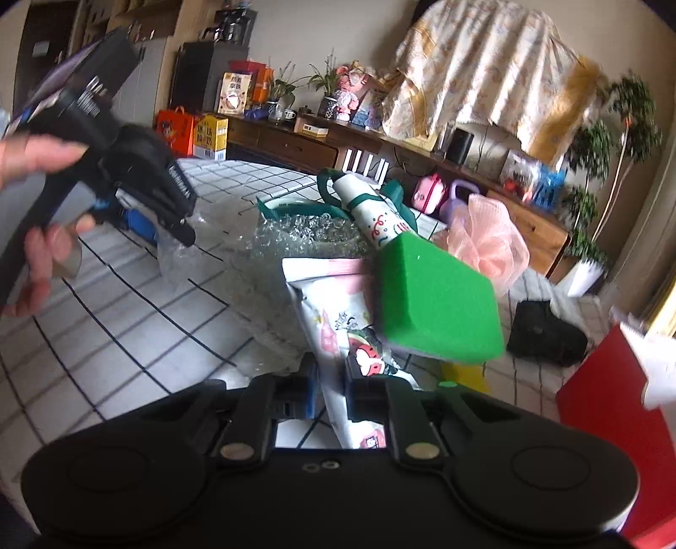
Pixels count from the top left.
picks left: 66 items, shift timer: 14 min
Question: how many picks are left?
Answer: There are 66 items left to pick.

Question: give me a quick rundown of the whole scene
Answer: A table with a white and black grid cloth holds a pile of items, including clear bubbly plastic, a printed packet, a green block and a pink mesh puff. A black gripper is at the bottom edge, and a hand holds another black device on the left. Behind the table are wooden cabinets with plants and colorful items on top, plus a large patterned cloth hanging over something.

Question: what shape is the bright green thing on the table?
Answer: It's a rectangular block with slightly rounded corners.

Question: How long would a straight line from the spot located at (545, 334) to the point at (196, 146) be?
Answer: 7.7ft

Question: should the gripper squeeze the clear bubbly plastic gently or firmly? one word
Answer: Gently

